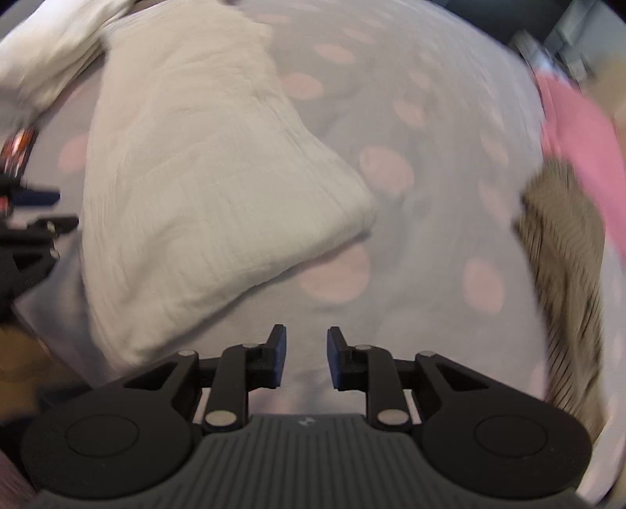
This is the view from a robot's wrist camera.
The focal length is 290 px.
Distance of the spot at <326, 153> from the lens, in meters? It's about 0.268 meters away.
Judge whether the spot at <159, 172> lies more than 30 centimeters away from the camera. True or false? false
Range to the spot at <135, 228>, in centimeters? Around 19.6 centimeters.
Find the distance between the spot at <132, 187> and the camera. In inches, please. About 8.2 inches from the camera.
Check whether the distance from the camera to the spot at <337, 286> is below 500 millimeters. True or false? true
